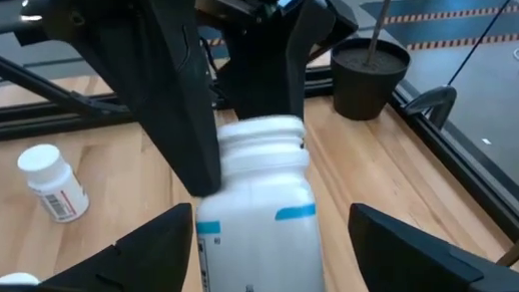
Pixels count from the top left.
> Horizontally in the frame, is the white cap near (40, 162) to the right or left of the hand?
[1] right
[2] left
[2] left
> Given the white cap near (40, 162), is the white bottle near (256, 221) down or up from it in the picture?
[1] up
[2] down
[2] down
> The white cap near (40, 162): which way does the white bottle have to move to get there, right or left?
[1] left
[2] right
[1] left
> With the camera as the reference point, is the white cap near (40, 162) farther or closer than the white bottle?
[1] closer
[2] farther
[2] farther
